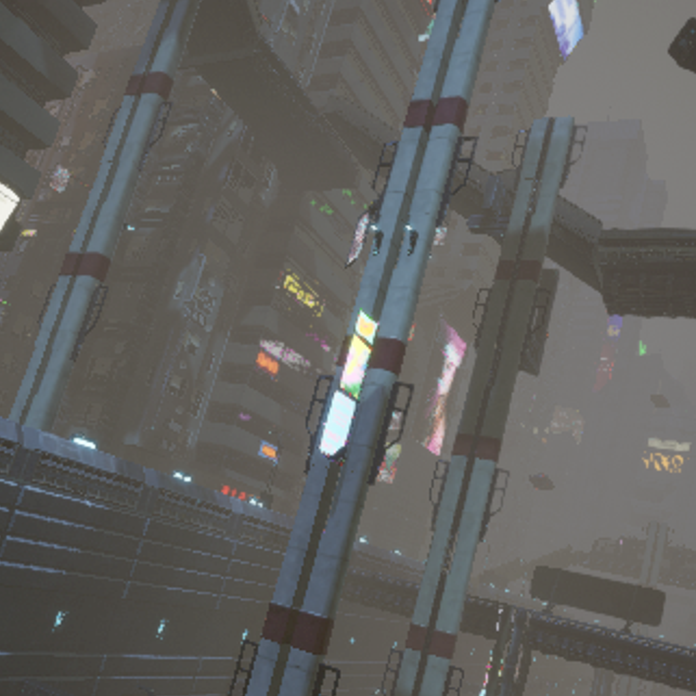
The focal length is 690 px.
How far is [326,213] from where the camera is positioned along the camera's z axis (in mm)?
57871

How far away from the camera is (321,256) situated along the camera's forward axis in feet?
189

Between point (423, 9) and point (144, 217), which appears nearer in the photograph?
point (144, 217)

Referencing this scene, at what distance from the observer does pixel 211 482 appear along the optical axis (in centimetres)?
5176

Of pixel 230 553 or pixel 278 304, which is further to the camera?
pixel 278 304

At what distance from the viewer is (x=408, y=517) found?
74469 mm

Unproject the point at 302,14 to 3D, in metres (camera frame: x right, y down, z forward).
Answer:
(-2.76, -23.52, 56.52)

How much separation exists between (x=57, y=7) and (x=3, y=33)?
146 inches

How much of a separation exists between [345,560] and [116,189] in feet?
68.0

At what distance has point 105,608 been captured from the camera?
1152 inches

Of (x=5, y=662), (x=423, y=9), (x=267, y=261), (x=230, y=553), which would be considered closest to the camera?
(x=5, y=662)

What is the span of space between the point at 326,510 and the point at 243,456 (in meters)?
29.6

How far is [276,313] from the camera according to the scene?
52.7 m

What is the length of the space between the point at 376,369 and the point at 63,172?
45.9 m

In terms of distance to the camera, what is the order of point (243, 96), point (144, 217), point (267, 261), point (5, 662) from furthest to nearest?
point (267, 261)
point (144, 217)
point (243, 96)
point (5, 662)

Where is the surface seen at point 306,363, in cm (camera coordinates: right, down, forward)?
(-297, 165, 5642)

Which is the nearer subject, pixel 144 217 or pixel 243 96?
pixel 243 96

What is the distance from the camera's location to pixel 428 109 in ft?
85.3

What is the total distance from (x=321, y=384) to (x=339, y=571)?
38.9 meters

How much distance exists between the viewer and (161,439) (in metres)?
45.6

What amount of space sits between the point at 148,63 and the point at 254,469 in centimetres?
2688

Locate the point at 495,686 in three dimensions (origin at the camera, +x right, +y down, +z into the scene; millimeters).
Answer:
(7685, 17698, 33168)

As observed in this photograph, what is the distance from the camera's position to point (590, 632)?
1244 inches
